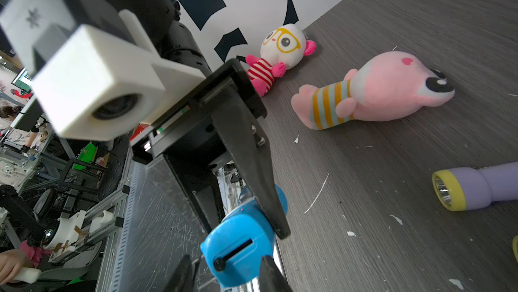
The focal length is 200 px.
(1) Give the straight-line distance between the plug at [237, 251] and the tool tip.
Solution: 9 mm.
